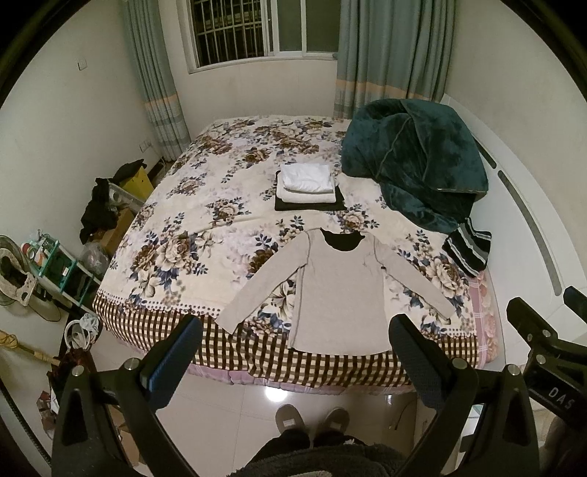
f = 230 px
Give the depth of the dark green plush blanket near (411,158) relative to the camera. Give it in cm. Number only.
Answer:
95.0
ok so the spot at (299,179) and the small grey long-sleeved shirt near (339,294), which one is further away from the camera in this shot
Answer:
spot at (299,179)
Give me the range from the camera to the floral bedspread near (206,220). Give it in cm. Number only.
Answer:
95.1
I want to know how far the striped black garment near (468,250) is from the camera. Give it in cm. Number only.
Answer:
79.7
